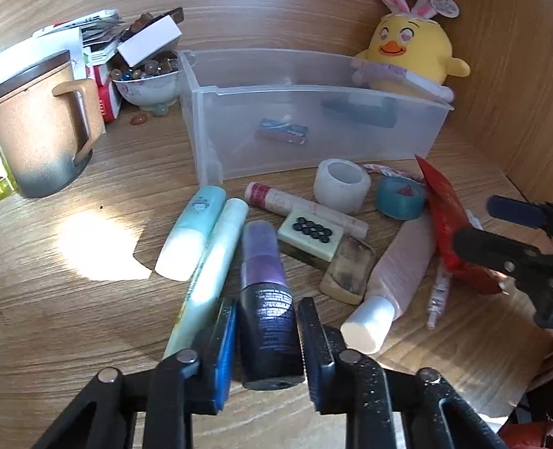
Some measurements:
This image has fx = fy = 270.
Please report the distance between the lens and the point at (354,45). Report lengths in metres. 0.389 m
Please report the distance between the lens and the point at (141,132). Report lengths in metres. 0.248 m
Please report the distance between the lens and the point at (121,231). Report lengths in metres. 0.156 m
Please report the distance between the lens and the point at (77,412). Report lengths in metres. 0.042 m
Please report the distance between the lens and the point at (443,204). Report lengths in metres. 0.151 m
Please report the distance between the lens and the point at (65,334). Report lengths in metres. 0.102 m
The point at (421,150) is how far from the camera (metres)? 0.256 m
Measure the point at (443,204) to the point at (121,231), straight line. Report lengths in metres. 0.215 m
